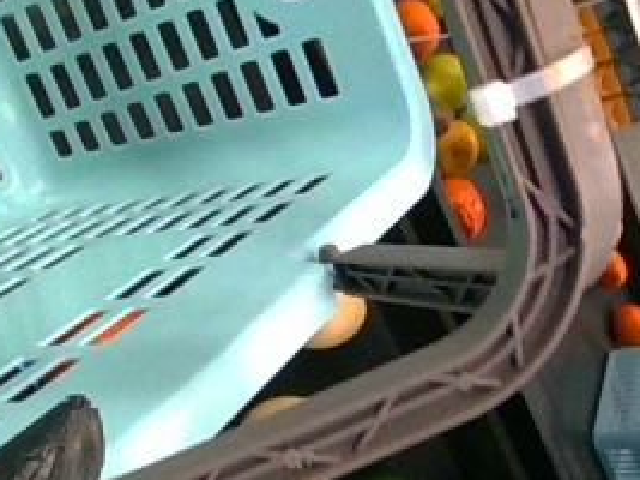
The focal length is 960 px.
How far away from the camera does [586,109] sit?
6.94 inches

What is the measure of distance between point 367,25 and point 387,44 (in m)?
0.011

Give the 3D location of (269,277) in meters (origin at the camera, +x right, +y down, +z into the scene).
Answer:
(-0.015, 0.011, 0.288)

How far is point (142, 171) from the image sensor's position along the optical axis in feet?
1.427

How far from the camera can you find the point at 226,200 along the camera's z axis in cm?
37.9

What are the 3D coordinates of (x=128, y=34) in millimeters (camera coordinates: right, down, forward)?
(-82, -88, 417)

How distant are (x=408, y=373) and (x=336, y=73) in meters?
0.224

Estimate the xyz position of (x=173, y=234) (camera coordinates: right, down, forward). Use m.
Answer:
(-0.052, -0.002, 0.351)

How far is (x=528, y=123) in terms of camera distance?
174mm

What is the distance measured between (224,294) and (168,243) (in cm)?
6.5

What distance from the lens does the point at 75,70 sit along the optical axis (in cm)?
43.2

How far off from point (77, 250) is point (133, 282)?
6.6cm

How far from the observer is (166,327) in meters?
0.272

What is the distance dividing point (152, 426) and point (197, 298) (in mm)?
72

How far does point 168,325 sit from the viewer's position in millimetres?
271

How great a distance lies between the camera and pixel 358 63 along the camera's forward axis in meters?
0.380

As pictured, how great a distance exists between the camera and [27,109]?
44.8 centimetres
